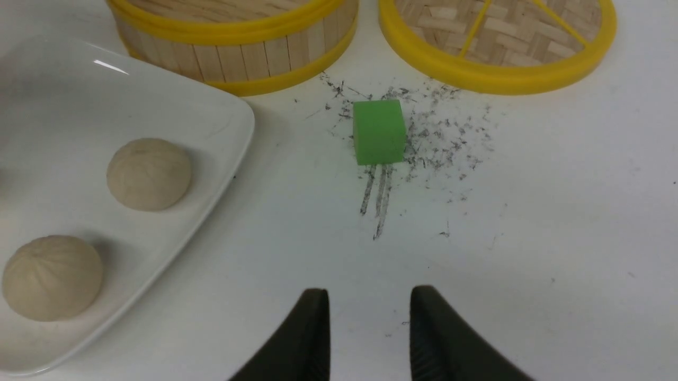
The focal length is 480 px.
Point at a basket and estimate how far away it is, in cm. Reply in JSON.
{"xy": [250, 46], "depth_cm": 36.8}
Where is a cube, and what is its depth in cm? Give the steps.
Location: (380, 131)
Edge pixels: (378, 100), (381, 163)
Apparent size = √((381 - 378)² + (163 - 100)²) = 63 px
Physical size ≈ 4.6 cm
Depth = focal length · physical size / apparent size = 480 · 4.6 / 63 = 35.0 cm
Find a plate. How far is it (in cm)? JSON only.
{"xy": [88, 99], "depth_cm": 39.2}
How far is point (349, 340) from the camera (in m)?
0.29
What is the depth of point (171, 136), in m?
0.37
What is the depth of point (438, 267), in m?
0.32
